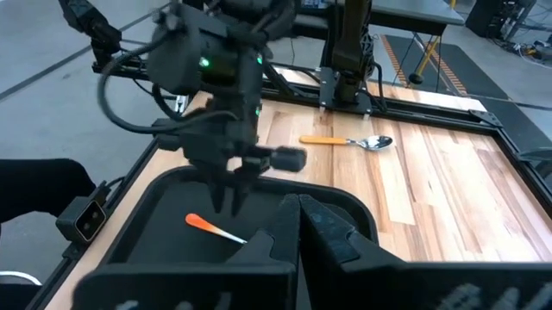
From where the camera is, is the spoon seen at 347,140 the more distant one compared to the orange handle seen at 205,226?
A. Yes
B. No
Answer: A. Yes
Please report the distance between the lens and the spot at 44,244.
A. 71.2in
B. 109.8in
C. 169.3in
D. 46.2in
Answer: D. 46.2in
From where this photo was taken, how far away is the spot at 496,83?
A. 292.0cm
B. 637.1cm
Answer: A. 292.0cm
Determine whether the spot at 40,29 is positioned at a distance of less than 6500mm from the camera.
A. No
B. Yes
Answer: B. Yes
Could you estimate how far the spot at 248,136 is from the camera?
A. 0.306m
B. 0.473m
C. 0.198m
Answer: A. 0.306m
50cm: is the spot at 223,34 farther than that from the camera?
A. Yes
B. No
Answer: B. No
